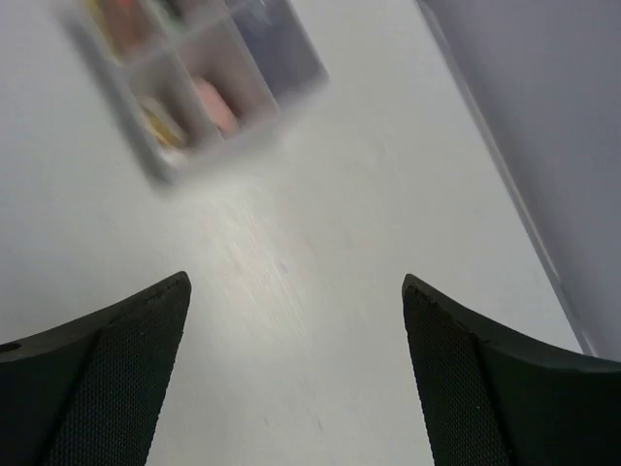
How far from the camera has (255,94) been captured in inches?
13.42

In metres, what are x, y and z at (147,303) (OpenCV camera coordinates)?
(-0.048, 0.019, 0.110)

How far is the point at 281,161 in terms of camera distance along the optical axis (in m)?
0.44

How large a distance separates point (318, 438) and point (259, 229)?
9.41 inches

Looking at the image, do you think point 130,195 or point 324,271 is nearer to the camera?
point 130,195

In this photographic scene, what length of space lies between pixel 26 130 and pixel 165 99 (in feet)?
0.43

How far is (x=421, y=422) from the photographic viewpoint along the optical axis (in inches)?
18.10

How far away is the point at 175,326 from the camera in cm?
13.3

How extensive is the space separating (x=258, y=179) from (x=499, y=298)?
0.36 m

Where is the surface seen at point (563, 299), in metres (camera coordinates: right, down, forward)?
(0.383, 0.092, 0.571)

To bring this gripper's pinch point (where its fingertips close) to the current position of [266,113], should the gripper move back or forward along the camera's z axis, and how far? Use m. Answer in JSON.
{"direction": "forward", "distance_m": 0.188}

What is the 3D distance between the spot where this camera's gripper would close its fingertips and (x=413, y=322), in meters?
0.05

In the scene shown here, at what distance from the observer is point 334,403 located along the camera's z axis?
1.398 feet

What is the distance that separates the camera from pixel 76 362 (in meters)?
0.08

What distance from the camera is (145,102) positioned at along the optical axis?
0.37 m

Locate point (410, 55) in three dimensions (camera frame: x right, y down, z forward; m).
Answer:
(0.139, -0.254, 0.524)

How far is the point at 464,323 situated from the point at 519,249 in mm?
524

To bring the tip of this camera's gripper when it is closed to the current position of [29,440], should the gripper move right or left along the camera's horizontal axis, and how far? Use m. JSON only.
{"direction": "left", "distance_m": 0.043}

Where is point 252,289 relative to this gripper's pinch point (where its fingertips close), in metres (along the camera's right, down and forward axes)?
(-0.056, 0.039, 0.262)

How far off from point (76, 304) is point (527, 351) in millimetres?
386

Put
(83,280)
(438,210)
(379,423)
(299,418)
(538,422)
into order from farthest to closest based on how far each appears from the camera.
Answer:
(438,210) → (379,423) → (299,418) → (83,280) → (538,422)

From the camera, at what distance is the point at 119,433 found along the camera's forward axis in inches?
3.72

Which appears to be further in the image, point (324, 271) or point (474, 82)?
point (474, 82)

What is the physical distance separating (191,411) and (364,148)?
1.172 ft

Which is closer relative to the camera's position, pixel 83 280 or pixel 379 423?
pixel 83 280

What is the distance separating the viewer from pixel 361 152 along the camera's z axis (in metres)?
0.48

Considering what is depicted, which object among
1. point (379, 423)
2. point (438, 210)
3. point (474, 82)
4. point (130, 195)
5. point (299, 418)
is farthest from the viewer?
point (474, 82)
